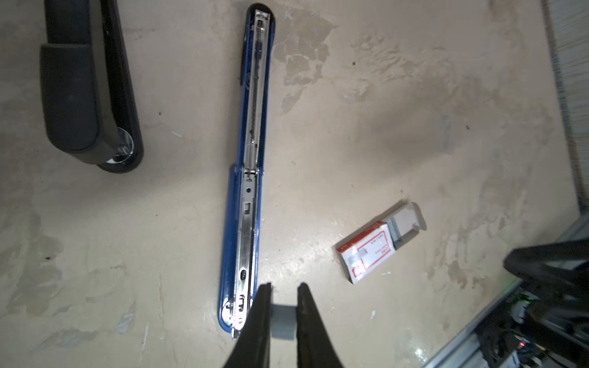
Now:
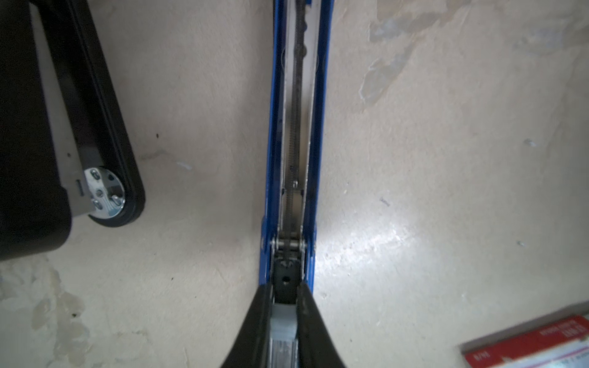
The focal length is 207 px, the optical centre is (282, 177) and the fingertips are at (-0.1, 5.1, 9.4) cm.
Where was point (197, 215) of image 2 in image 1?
[183, 167]
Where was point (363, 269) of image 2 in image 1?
[284, 201]
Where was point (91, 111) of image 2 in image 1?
[116, 91]
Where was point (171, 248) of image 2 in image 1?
[159, 191]
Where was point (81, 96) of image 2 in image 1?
[108, 81]
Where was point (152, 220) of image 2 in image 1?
[146, 170]
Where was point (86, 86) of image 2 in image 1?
[113, 75]
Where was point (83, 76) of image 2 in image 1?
[114, 69]
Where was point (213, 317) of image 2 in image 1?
[187, 245]
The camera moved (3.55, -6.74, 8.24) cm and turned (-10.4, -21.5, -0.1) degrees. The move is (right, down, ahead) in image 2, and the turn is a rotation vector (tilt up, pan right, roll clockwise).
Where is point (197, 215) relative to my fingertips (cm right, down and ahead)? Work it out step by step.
Same point in image 1: (183, 167)
Lens distortion: small
Corrected for the turn = (183, 167) rotated by (10.4, 21.5, 0.1) degrees = (266, 131)
Parallax in y = 131 - 215 = -84 px
Pixels from centre = 131 - 177 = -46 px
Depth = (focal length * move down - pixels from centre * move ahead) / parallax = (207 * (-6.74) - (-46) * 8.24) / (-84) = (-1395.18 - (-379.04)) / (-84) = -1016.14 / (-84) = 12.1 cm
Right of the camera = (x - centre x) * depth / focal length = (197 - 282) * 12.1 / 207 = -5.0 cm
Down from the camera = (y - centre y) * depth / focal length = (215 - 177) * 12.1 / 207 = 2.2 cm
From the fingertips = (right, down, depth) - fingertips = (-5.0, 2.2, 12.1) - (-0.1, 5.1, 9.4) = (-4.9, -2.9, 2.7) cm
Is that point where the fingertips would close? no
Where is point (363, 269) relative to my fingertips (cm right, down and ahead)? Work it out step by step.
Same point in image 1: (284, 201)
Lens distortion: small
Corrected for the turn = (284, 201) rotated by (10.4, 21.5, 0.1) degrees = (366, 163)
Parallax in y = 163 - 269 = -106 px
Pixels from centre = 163 - 177 = -14 px
Depth = (focal length * move down - pixels from centre * move ahead) / parallax = (207 * (-6.74) - (-14) * 8.24) / (-106) = (-1395.18 - (-115.36)) / (-106) = -1279.82 / (-106) = 12.1 cm
Right of the camera: about 4.8 cm
Down from the camera: about 5.0 cm
From the fingertips = (right, down, depth) - fingertips = (4.8, 5.0, 12.1) - (-0.1, 5.1, 9.4) = (4.9, -0.1, 2.7) cm
Is that point where the fingertips would close? no
